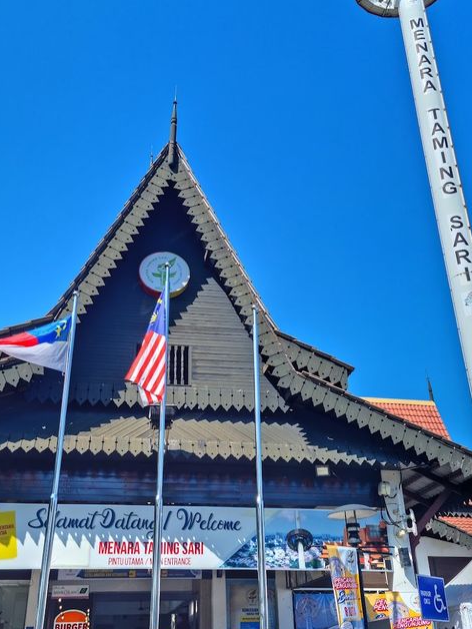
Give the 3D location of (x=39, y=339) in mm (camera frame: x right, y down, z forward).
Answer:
(-3177, 413, 10278)

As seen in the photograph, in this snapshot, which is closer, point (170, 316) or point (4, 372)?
point (4, 372)

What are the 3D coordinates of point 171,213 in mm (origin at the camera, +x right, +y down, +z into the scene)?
(-1417, -2222, 14014)

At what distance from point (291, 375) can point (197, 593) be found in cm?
547

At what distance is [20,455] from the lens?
10567mm

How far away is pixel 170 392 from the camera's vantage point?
1200 centimetres

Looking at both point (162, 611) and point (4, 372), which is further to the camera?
point (162, 611)

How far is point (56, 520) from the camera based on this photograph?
33.8 feet

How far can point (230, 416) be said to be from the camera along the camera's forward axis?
480 inches

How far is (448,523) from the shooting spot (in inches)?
658

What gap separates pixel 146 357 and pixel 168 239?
395cm

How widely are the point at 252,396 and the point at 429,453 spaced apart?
10.9ft

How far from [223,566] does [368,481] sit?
3.19m

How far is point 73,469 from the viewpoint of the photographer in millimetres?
10959

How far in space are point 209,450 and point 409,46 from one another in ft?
77.0

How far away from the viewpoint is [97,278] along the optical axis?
12058mm

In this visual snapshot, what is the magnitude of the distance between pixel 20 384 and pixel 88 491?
2201mm

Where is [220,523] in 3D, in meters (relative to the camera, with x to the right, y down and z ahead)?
(-0.27, 3.55, 10.88)

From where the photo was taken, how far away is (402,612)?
10810 millimetres

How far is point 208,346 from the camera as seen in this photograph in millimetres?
12842
